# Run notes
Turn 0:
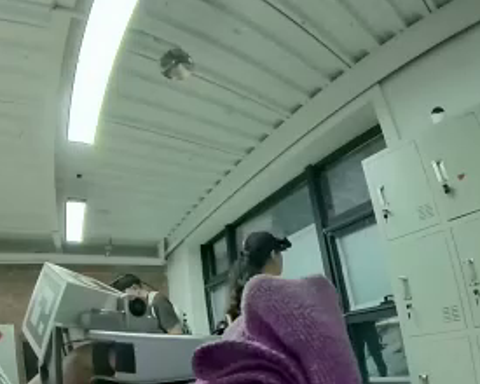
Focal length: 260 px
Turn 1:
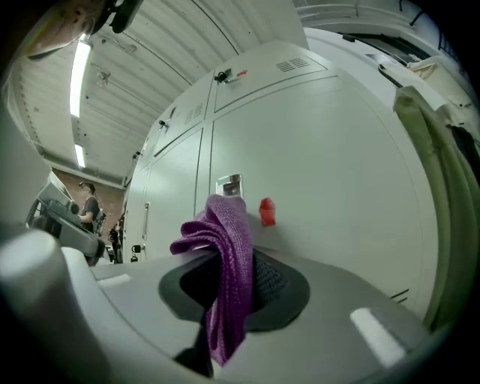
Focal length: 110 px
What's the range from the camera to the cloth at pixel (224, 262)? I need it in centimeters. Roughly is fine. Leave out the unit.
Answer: 8
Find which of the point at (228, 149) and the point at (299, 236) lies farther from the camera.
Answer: point at (228, 149)
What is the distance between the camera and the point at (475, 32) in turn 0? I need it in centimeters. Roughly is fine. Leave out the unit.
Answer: 125
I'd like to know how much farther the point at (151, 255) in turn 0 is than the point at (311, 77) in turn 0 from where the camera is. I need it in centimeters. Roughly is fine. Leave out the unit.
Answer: 267
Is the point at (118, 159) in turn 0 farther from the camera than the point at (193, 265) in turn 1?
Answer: yes
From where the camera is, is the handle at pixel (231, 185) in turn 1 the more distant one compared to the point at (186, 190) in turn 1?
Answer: no
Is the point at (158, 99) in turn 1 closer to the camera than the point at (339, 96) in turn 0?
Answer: yes
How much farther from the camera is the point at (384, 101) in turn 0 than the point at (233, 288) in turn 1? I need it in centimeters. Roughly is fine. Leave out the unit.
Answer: 168
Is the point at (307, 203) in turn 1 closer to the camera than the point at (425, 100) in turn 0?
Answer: yes
